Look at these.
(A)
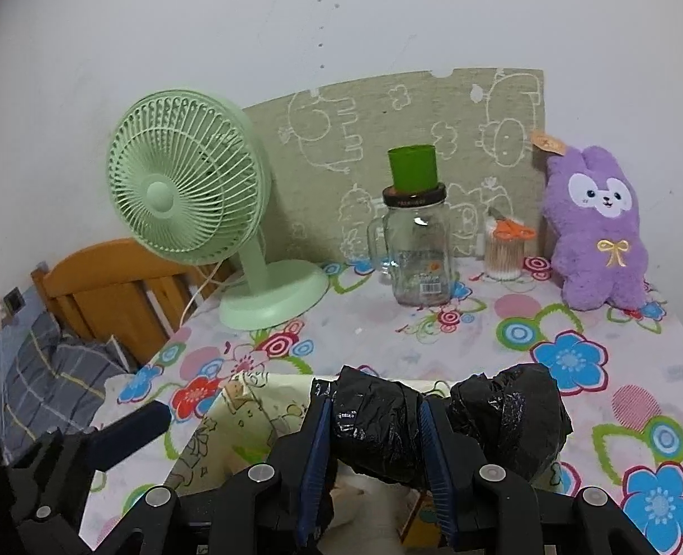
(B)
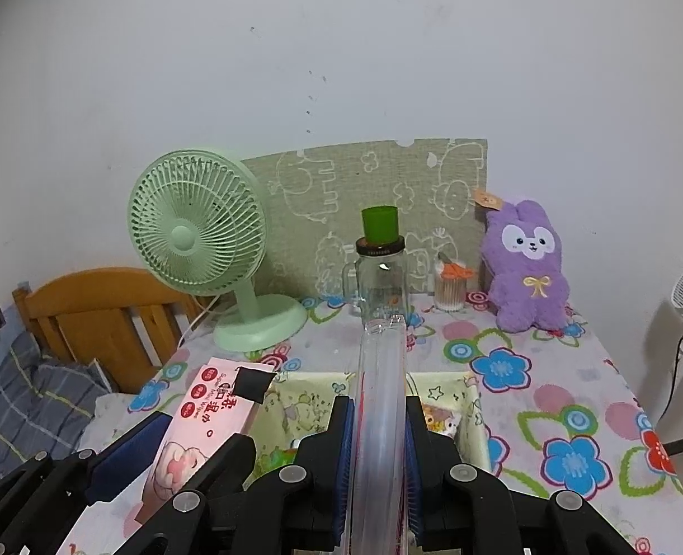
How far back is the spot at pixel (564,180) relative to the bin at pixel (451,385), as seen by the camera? 23.3cm more distance.
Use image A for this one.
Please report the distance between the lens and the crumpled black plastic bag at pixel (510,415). Looks like 9.9cm.
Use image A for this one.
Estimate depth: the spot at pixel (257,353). Its depth is about 39.2cm.
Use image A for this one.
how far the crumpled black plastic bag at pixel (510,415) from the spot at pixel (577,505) About 4.7cm.
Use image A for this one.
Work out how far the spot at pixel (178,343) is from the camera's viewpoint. 45.6cm, roughly.
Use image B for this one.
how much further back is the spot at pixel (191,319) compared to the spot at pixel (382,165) That's about 14.1cm.
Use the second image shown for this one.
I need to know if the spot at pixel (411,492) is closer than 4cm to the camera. No
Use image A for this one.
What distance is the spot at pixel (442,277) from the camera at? Roughly 38.0cm.
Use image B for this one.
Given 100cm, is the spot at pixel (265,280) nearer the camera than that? Yes
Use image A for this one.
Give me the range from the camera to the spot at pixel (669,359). Around 22.4cm.
